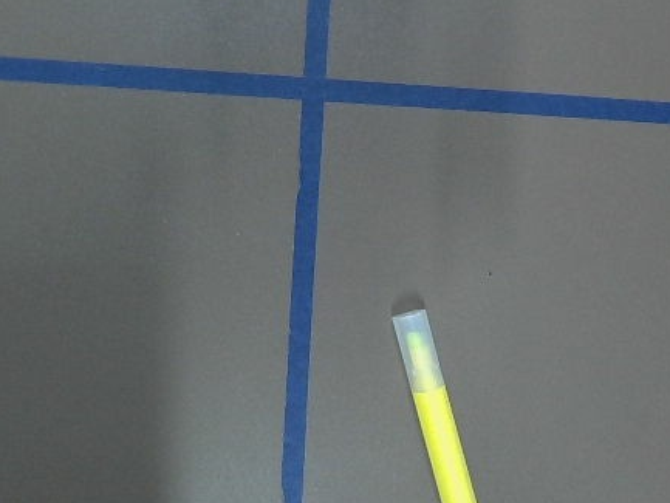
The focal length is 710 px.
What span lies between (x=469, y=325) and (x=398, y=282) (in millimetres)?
39

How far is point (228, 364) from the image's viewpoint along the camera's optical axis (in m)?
0.32

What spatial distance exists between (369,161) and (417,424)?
0.12 m

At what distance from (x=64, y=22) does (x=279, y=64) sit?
9.5cm

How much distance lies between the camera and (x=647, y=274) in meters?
0.34

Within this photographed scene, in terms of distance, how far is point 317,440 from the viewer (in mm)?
325

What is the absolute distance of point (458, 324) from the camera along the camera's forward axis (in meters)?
0.33

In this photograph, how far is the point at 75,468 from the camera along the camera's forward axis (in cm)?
31.5

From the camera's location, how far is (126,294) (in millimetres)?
317

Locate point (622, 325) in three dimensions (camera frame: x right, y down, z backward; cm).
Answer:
(13.5, 3.5, -33.7)

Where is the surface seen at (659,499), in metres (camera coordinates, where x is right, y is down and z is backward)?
(0.155, 0.118, -0.339)

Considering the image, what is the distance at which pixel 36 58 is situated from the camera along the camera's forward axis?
12.31 inches

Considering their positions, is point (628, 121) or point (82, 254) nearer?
point (82, 254)

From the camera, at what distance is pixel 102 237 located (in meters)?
0.32

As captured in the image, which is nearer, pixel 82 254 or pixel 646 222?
pixel 82 254

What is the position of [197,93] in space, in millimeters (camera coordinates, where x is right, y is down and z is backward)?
(-61, -70, -319)

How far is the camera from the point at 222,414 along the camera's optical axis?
32.1 centimetres

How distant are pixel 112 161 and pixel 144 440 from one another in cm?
12.6

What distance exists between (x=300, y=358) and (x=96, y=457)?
0.10 metres

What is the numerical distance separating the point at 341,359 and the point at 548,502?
120 mm
